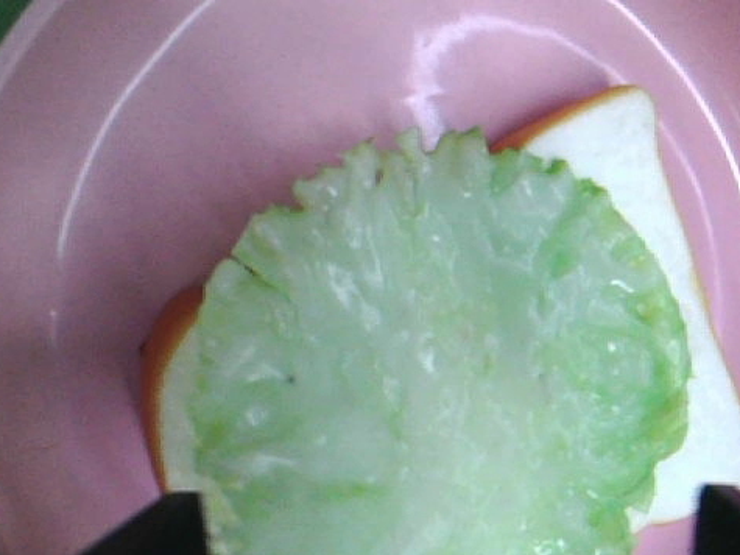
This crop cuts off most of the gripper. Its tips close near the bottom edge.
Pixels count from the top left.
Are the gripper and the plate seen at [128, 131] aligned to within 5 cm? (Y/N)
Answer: N
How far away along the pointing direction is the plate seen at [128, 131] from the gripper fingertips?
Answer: 1.9 in
